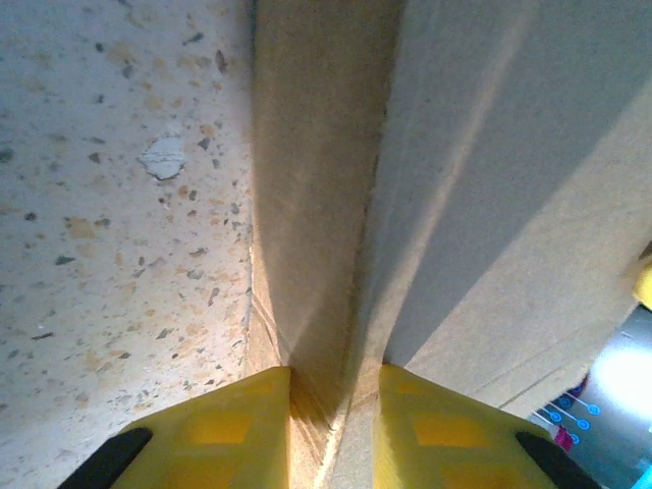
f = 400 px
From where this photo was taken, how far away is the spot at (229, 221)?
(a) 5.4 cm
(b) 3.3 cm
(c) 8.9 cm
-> (c)
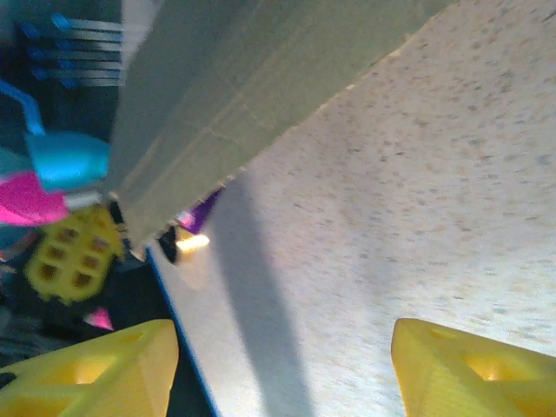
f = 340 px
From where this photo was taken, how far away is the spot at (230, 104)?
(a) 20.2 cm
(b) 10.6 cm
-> (b)
